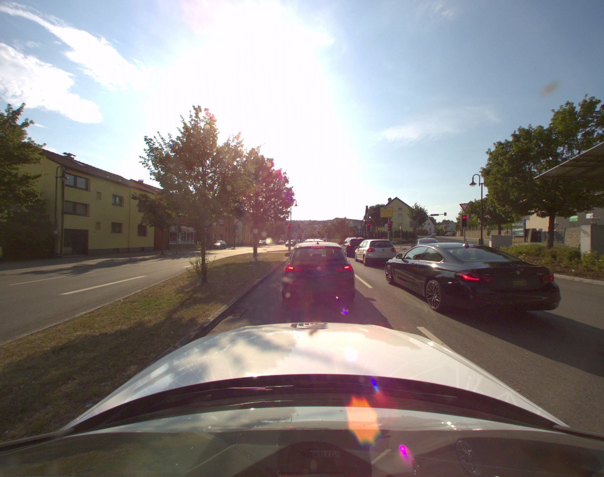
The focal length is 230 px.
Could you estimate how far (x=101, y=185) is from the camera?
824 inches

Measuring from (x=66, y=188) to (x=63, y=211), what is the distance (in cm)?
187

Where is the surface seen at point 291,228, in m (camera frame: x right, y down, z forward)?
(-1.89, -1.05, 29.08)

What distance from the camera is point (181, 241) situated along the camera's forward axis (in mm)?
37459

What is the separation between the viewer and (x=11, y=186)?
436 inches

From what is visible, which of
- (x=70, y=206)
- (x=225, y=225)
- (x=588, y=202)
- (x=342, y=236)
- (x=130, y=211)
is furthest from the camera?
(x=342, y=236)

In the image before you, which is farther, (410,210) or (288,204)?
(410,210)

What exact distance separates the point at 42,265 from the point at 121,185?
11.9 meters

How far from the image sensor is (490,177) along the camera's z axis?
13518mm

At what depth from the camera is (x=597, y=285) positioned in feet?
22.2

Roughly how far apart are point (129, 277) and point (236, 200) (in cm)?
593

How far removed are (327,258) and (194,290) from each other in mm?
3796

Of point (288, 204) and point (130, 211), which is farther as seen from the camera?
point (130, 211)

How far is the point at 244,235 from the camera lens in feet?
209

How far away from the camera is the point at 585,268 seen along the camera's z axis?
327 inches

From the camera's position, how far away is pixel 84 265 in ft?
47.6

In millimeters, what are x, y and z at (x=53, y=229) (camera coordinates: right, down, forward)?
(-18797, -581, 16814)

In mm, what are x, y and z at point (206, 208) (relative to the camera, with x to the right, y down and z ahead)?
(-2891, -816, 6573)

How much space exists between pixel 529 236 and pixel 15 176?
55.5 metres

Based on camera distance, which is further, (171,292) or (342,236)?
(342,236)

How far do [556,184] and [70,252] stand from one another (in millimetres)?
35862

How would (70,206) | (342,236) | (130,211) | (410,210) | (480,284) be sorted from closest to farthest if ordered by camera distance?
(480,284)
(70,206)
(130,211)
(410,210)
(342,236)

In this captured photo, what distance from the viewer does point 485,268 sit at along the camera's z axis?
395 cm
